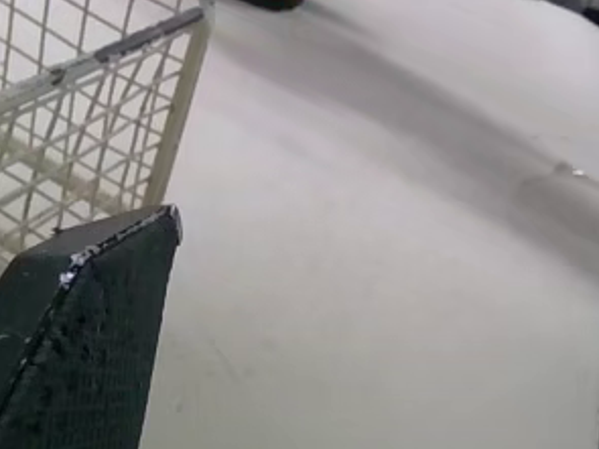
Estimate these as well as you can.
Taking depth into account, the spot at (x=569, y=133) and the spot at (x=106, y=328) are 17.0 inches apart.
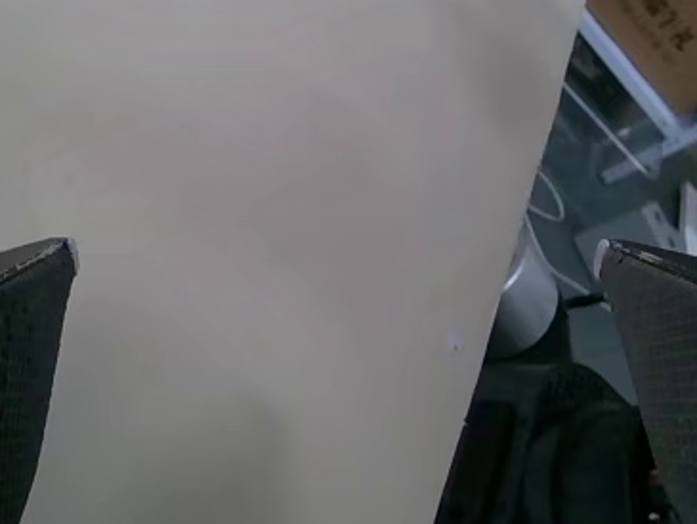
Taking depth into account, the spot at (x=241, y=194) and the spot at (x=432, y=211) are 1.9 inches apart.
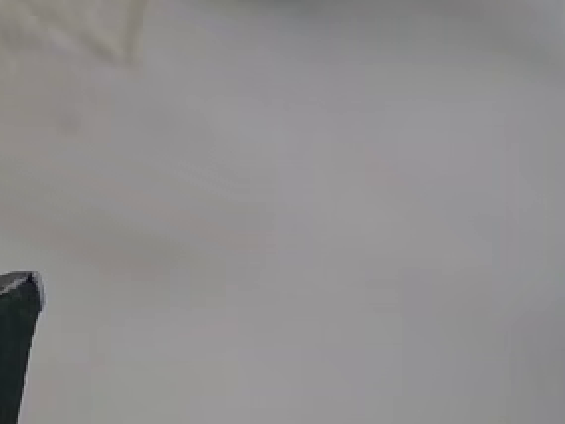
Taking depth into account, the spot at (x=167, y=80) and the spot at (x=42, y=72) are 1.6 inches apart.
